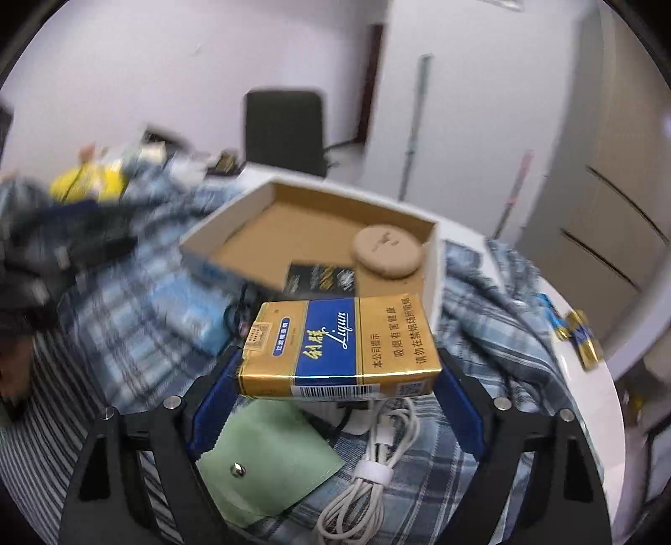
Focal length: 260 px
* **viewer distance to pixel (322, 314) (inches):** 5
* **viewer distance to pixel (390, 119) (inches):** 45
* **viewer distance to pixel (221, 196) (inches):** 14
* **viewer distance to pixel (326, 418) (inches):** 6
